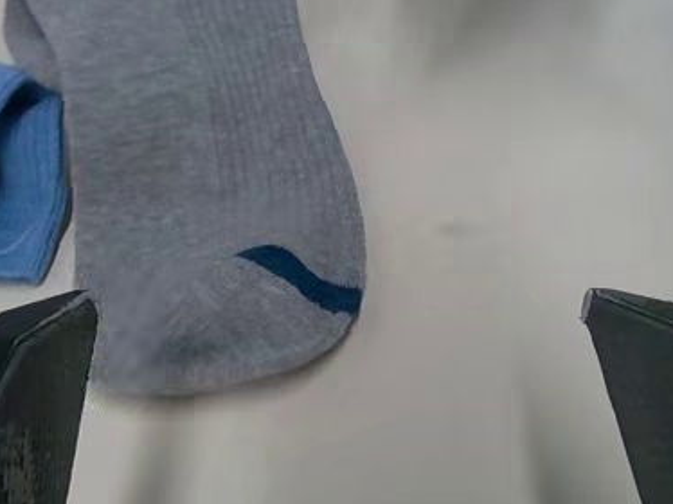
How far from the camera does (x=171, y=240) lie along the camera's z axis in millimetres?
194

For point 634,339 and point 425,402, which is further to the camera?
point 425,402

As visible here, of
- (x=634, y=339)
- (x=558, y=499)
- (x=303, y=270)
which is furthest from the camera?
(x=303, y=270)

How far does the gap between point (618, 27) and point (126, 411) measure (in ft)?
0.62

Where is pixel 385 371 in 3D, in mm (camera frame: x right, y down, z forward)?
(11, 26, 156)

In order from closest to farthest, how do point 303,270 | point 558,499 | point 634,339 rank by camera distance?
point 634,339 < point 558,499 < point 303,270

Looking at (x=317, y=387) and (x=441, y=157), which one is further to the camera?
(x=441, y=157)

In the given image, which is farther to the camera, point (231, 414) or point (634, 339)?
point (231, 414)

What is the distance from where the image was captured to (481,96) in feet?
0.72

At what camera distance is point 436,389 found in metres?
0.15

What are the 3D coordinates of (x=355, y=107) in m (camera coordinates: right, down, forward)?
(0.006, -0.046, 0.225)

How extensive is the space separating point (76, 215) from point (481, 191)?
115 millimetres

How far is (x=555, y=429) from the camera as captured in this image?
0.462 ft

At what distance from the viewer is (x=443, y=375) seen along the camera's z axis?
0.15 meters

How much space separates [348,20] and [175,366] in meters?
0.15

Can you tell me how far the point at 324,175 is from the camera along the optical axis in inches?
7.89

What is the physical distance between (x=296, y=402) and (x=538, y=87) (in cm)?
12.5

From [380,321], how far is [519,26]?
0.423 ft

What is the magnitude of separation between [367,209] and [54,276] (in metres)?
0.09

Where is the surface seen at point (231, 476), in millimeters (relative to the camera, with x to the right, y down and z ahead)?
(-22, 46, 146)

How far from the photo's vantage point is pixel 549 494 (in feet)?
0.43

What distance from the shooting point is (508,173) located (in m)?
0.19

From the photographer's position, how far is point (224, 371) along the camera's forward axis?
0.16m
